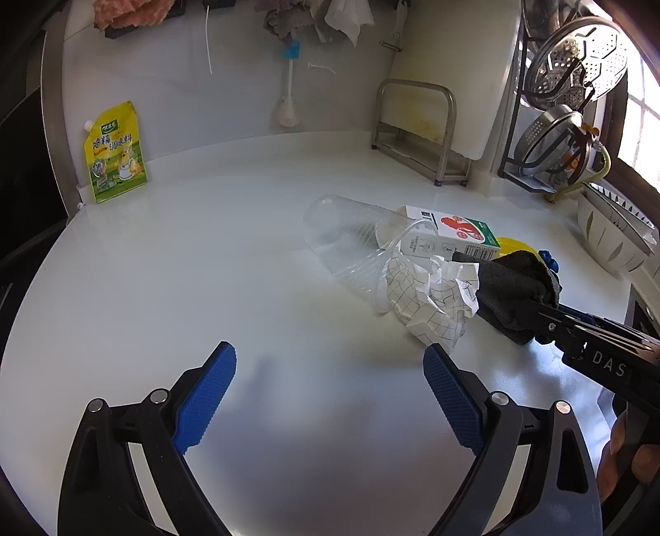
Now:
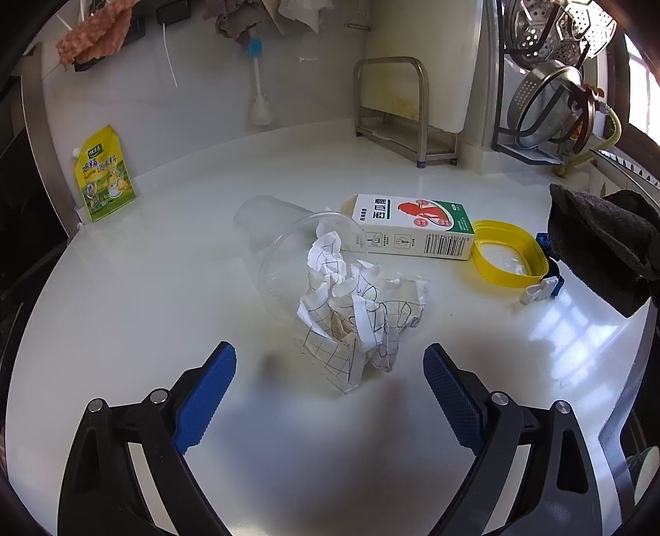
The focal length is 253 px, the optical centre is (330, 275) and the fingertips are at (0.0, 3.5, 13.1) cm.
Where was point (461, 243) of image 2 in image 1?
[490, 255]
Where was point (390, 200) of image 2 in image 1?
[432, 213]
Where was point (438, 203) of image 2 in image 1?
[469, 220]
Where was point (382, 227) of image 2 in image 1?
[432, 236]
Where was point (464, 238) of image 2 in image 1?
[493, 250]
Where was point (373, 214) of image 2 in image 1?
[423, 224]
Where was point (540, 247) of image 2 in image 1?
[544, 261]
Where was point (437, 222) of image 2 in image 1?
[472, 235]
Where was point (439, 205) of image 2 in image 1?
[470, 222]
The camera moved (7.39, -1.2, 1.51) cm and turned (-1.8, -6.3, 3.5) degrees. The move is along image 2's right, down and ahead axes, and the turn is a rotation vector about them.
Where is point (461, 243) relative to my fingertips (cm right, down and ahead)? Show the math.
In image 1: (490, 255)
Lens distortion: too large to triangulate
Depth ≈ 17.6 cm
Right of the camera ≈ 10.1 cm
Down from the camera ≈ -2.5 cm
From the fingertips = (right, down, depth) − fingertips = (10.1, -2.5, 17.6) − (0.0, 3.5, 13.1) = (10.1, -6.0, 4.5) cm
Between the fingers? no
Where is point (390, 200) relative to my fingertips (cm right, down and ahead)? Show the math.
In image 1: (432, 213)
Lens distortion: too large to triangulate
Depth ≈ 20.9 cm
Right of the camera ≈ 5.2 cm
Down from the camera ≈ -6.6 cm
From the fingertips = (right, down, depth) − fingertips = (5.2, -6.6, 20.9) − (0.0, 3.5, 13.1) = (5.2, -10.1, 7.8) cm
Between the fingers? no
